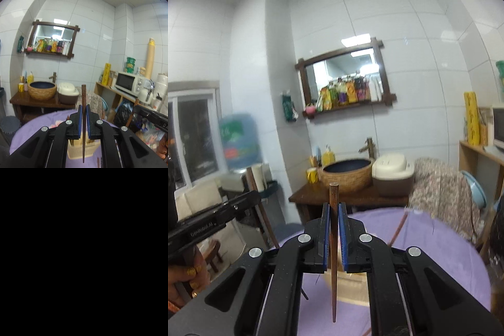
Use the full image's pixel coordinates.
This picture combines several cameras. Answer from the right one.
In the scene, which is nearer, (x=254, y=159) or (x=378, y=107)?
(x=254, y=159)

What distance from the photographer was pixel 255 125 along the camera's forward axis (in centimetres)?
106.3

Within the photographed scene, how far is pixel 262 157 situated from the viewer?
1125 millimetres

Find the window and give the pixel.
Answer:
(178, 139)

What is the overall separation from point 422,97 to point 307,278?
1.287 m

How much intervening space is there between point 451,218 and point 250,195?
3.124 ft

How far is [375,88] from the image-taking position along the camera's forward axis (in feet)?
3.345

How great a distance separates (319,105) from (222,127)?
29.73 inches

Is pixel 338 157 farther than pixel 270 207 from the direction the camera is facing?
Yes

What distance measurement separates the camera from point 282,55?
1.025 meters

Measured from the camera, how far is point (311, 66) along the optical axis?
1192 mm

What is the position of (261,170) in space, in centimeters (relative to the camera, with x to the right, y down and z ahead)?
(-47.5, 1.6, 94.8)

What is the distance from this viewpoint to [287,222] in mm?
1249

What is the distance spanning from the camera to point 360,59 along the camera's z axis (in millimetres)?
1046

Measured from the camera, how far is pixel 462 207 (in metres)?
0.670

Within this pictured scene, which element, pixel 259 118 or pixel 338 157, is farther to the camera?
pixel 338 157

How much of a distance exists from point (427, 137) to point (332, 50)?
40.54 inches

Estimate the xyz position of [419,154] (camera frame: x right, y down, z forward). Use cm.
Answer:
(65.7, -10.9, 112.1)
